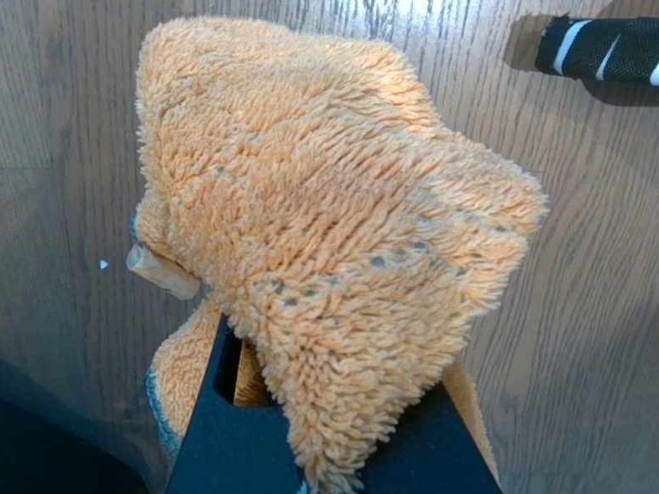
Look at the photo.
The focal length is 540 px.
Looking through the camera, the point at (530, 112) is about 41.0 cm away.
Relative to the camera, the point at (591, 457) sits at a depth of 56.0 cm.
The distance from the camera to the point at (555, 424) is 53.9 cm.
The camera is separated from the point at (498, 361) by 50.4 cm.
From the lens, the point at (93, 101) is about 38.3 cm away.
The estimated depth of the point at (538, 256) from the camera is 46.0 cm.
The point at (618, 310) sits 48.8 cm from the camera.
